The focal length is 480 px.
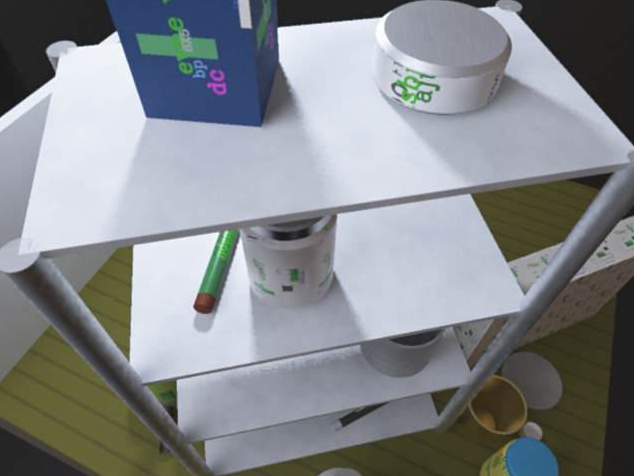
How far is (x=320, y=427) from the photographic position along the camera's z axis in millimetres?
722

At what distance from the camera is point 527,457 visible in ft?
1.955

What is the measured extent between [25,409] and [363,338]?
0.609 meters

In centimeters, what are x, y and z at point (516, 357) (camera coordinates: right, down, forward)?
(32.7, 19.5, 79.3)

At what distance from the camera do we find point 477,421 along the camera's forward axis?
644 millimetres

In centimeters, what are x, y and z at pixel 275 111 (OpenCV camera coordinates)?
(-2.6, -8.0, 30.1)

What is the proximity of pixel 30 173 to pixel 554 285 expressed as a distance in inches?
26.34

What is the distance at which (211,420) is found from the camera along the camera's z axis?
21.56 inches

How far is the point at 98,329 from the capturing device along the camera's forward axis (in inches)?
11.94

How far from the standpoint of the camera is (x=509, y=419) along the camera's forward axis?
69.0 cm

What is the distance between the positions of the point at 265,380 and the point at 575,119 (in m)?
0.430

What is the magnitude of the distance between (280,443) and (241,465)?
0.061 m

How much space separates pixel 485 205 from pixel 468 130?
0.743 m

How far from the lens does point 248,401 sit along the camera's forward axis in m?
0.560

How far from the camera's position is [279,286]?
389 mm

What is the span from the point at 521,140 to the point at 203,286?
0.908 feet

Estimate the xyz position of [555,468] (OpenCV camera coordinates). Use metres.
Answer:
(0.288, 0.278, 0.589)

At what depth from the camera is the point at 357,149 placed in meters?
0.282
